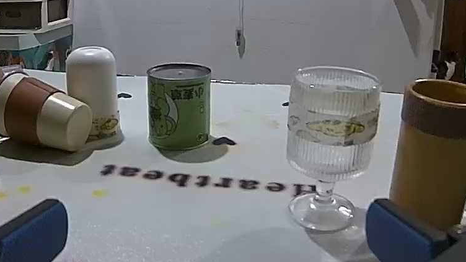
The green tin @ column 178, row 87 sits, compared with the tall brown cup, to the left in the photo.
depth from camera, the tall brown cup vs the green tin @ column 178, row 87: closer
